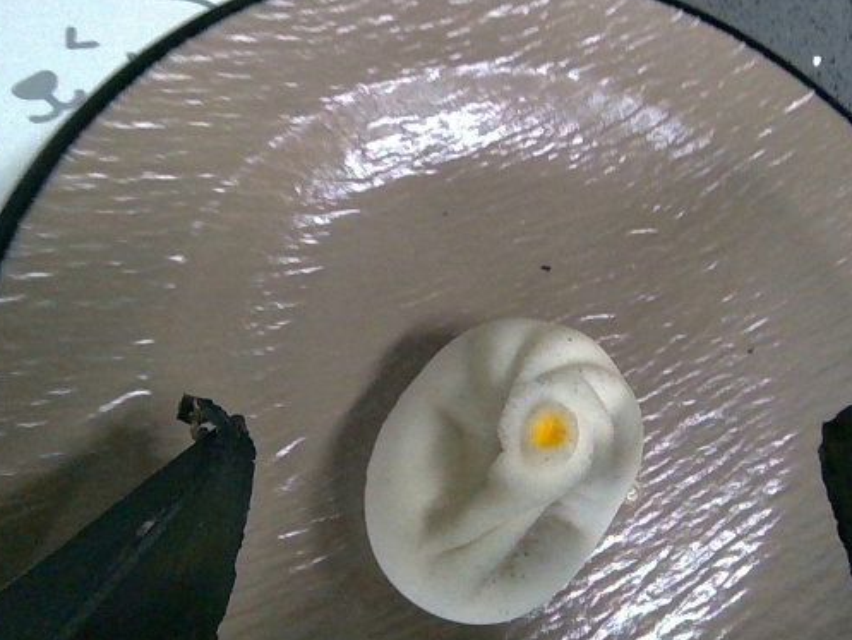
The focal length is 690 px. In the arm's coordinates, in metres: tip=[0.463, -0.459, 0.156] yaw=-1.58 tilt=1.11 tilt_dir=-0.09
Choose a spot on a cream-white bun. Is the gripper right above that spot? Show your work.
Cream-white bun: pixel (504, 469)
Where the gripper would land: (512, 465)
Offset right in the image ≈ -0.001 m
Offset up in the image ≈ 0.000 m
Image right, in the arm's axes = (cos(yaw), sin(yaw)) = (cos(-1.58), sin(-1.58)) = (-0.009, -1.000)
Image up, in the arm's axes = (-sin(yaw), cos(yaw)) = (1.000, -0.009)
Move = offset right × image right + offset up × image up = -0.001 × (-0.009, -1.000) + 0.000 × (1.000, -0.009) = (0.000, 0.001) m
Target = tip + move = (0.463, -0.459) + (0.000, 0.001) = (0.463, -0.458) m
Length of the move = √(0.000² + 0.001²) = 0.001 m
Lined up (within 0.02 m)? 0.001 < 0.02, so yes
